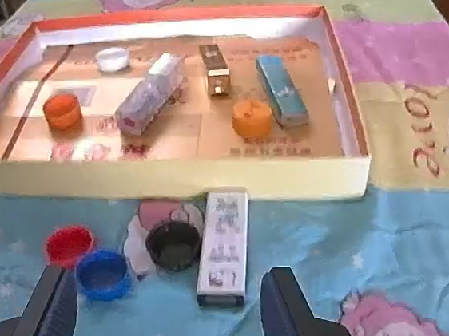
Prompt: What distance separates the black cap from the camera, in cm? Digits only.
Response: 28

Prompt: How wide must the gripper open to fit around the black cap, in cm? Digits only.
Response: 3

